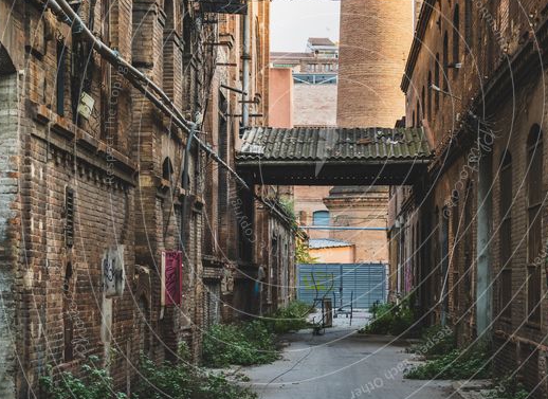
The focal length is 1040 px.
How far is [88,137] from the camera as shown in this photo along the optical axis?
12.8 metres

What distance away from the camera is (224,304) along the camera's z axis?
26.1 meters

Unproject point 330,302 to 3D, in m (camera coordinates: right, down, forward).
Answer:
(2.10, 3.81, 38.54)

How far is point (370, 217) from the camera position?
200 ft

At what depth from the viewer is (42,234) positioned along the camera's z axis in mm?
11084

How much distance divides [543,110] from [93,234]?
640cm

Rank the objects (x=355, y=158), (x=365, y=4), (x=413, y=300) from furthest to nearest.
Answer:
(x=365, y=4)
(x=413, y=300)
(x=355, y=158)

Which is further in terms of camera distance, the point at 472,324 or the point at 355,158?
the point at 355,158

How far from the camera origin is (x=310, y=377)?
1945 centimetres

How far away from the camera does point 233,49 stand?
3033 cm

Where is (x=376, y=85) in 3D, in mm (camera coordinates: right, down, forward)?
(4780, -5353, 48305)

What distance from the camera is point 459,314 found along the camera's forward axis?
2317cm

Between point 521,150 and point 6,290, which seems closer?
point 6,290

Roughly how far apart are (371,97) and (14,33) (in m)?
39.4

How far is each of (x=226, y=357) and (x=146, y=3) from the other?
26.7 ft

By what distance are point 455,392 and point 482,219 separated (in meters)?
4.52

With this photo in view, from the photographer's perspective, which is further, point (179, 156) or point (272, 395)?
point (179, 156)

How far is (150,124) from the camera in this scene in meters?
16.7

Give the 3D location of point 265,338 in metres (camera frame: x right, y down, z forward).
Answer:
(-0.22, 3.49, 26.27)

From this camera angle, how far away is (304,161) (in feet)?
94.5

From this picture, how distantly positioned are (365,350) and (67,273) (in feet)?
52.5

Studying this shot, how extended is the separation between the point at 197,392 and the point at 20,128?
575 centimetres

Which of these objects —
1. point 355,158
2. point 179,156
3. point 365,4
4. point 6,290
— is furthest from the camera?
point 365,4
